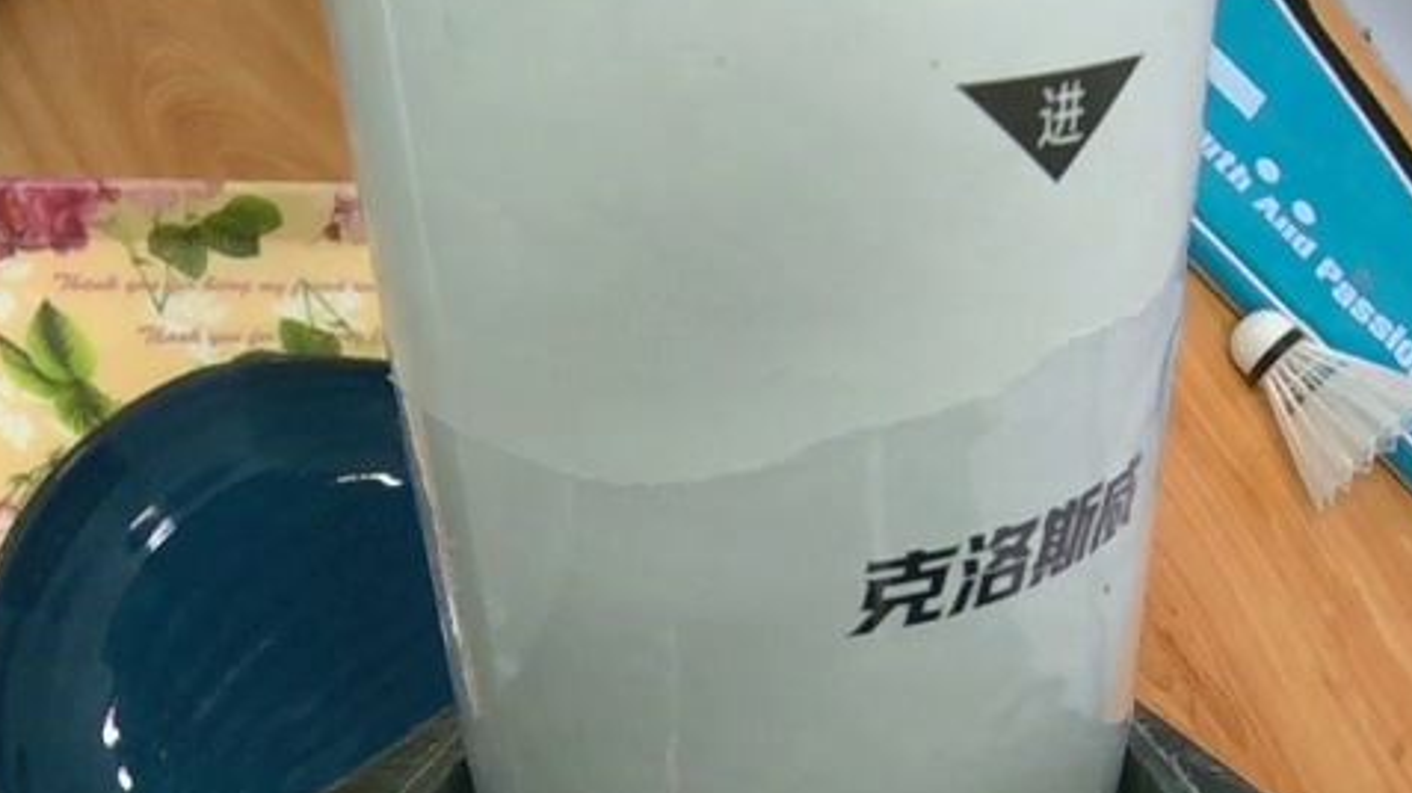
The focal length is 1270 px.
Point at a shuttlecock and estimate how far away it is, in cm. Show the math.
Location: (1345, 400)
Opposite edges: (1255, 311), (1382, 452)
Apparent span = sqrt((1382 - 1255)**2 + (452 - 311)**2) = 190 px
Actual span ~ 7.7 cm
Depth = focal length * actual span / apparent span = 1270 * 7.7 / 190 = 51.5 cm
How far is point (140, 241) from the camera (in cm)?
35.9
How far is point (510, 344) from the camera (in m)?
0.078
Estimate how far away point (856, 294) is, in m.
0.072
